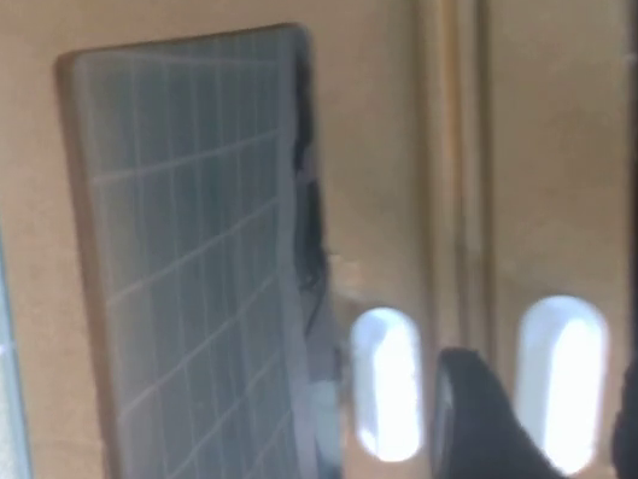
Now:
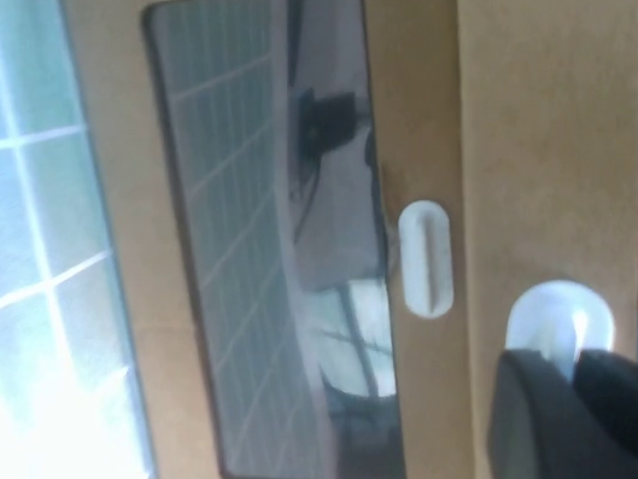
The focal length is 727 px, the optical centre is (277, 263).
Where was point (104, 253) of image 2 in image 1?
[1, 348]
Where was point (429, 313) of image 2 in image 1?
[388, 459]
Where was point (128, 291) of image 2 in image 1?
[27, 396]
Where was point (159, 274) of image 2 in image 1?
[63, 378]
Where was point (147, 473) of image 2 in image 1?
out of view
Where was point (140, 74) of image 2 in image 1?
[51, 135]
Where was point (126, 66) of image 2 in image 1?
[35, 126]
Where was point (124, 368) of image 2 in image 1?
out of view
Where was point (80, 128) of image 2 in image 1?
out of view
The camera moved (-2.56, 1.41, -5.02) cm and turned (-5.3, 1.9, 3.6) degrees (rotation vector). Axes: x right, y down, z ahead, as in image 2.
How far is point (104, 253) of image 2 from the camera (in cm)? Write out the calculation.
In image 1: (1, 348)
Lens distortion: small
With the camera's turn undone = (1, 348) rotated by (5.3, -1.9, -3.6) degrees = (-21, 299)
Parallax in x = -21 - 104 = -125 px
Pixels from centre = -21 - 277 = -298 px
Depth = (focal length * move right - pixels from centre * move ahead) / parallax = (727 * (-2.56) - (-298) * (-5.02)) / (-125) = (-1861.12 - 1495.96) / (-125) = -3357.08 / (-125) = 26.9 cm
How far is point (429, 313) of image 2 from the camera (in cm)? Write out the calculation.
In image 1: (388, 459)
Lens distortion: small
With the camera's turn undone = (388, 459) rotated by (5.3, -1.9, -3.6) degrees = (371, 381)
Parallax in y = 381 - 313 = 68 px
Pixels from centre = 381 - 263 = 118 px
Depth = (focal length * move down - pixels from centre * move ahead) / parallax = (727 * 1.41 - 118 * (-5.02)) / 68 = (1025.07 - (-592.36)) / 68 = 1617.43 / 68 = 23.8 cm
